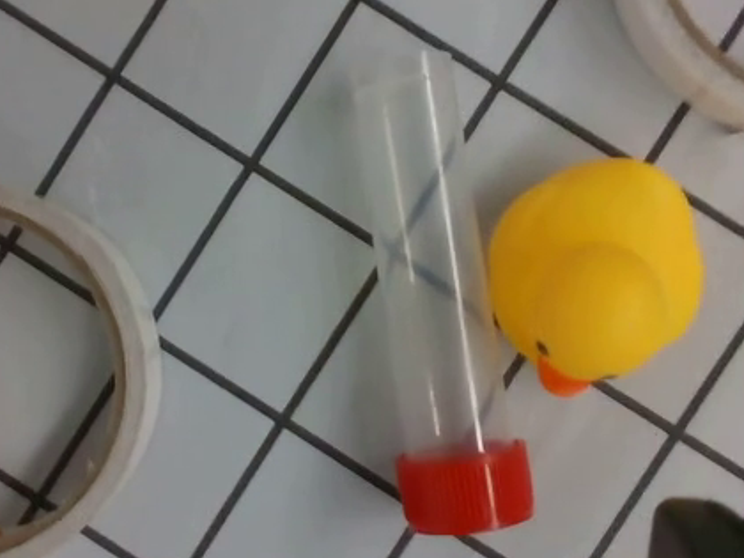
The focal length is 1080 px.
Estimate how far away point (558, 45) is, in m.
0.256
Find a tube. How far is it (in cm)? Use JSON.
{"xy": [433, 314], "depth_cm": 23.7}
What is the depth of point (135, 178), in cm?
25.8
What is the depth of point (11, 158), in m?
0.259
